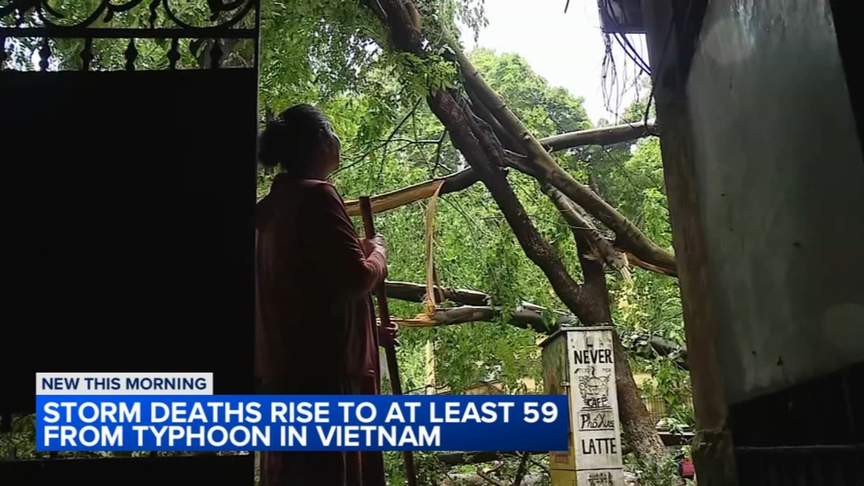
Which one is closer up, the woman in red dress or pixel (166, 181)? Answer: pixel (166, 181)
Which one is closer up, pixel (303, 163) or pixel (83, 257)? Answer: pixel (83, 257)
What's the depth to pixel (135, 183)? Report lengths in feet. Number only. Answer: 11.2
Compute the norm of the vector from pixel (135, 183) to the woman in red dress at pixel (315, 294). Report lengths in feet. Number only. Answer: 2.7
